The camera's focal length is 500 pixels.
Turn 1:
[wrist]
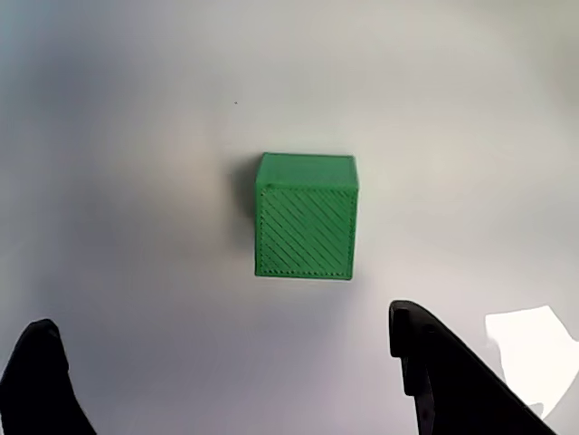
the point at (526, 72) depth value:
11.1cm
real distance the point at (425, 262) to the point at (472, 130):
3.7cm
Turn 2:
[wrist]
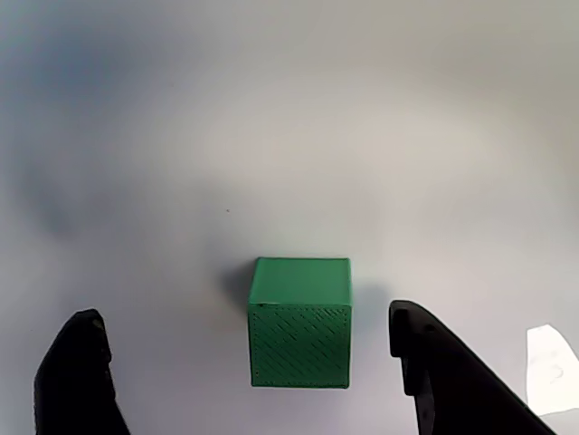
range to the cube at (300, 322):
10.0cm
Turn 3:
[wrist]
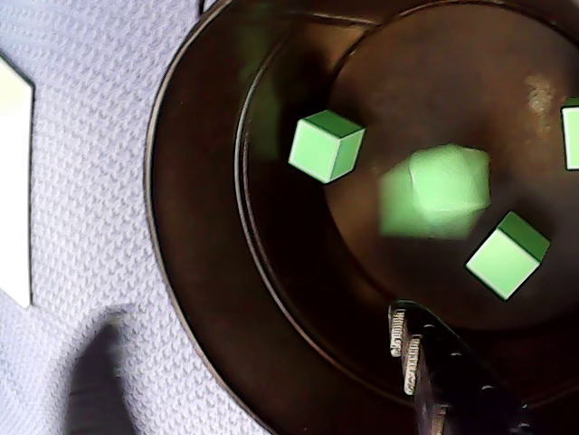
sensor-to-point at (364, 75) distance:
20.6cm
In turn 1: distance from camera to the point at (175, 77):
11.6cm
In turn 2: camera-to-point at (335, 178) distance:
11.4cm
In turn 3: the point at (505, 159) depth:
19.5cm
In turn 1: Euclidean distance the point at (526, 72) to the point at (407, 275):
6.2cm
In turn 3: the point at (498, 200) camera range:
20.1cm
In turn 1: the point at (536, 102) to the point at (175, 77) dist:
9.2cm
